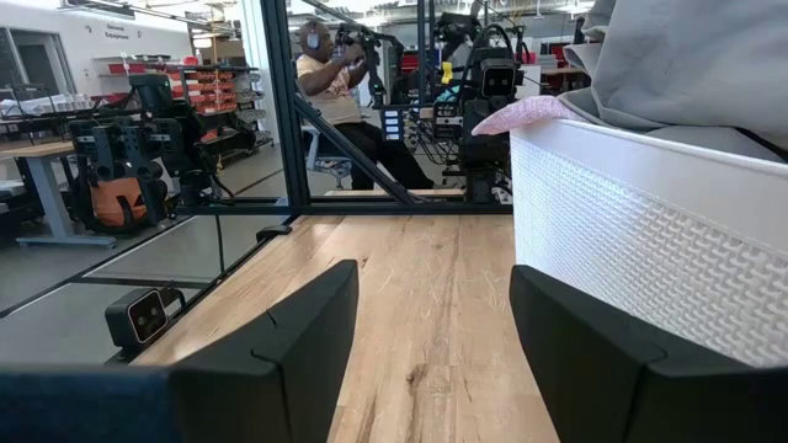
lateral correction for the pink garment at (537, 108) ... Right
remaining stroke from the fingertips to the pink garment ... 0.17 m
